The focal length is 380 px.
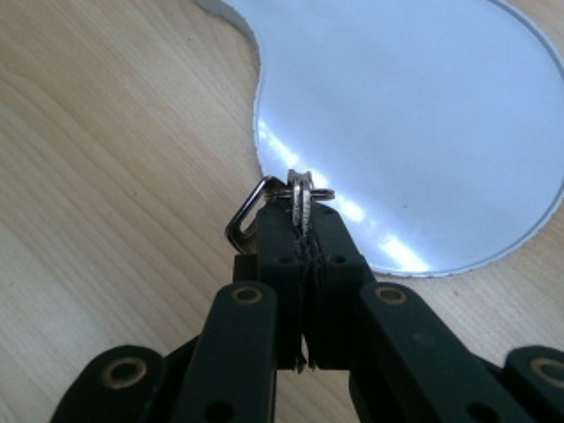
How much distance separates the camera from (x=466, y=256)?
194 mm

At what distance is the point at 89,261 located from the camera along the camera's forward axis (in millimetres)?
215

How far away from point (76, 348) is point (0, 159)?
0.126 metres

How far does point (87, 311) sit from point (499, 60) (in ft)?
0.872

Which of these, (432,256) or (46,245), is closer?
(432,256)

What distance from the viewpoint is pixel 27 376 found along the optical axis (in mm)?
206

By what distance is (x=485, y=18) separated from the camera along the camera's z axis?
0.216m

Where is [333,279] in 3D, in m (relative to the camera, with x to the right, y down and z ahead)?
(0.011, 0.014, 0.081)

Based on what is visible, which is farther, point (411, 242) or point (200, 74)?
point (200, 74)

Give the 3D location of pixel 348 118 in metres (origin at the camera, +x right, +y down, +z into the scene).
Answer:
(0.036, -0.050, 0.209)

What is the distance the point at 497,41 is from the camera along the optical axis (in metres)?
0.213

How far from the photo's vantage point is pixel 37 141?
0.228 metres

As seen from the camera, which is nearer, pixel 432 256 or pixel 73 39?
pixel 432 256

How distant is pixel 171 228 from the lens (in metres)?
0.216

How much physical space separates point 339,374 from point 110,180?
16.9 centimetres

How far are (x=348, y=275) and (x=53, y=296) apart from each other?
0.199 metres

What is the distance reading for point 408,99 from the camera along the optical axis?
21.0 centimetres

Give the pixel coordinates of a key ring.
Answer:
(302, 201)
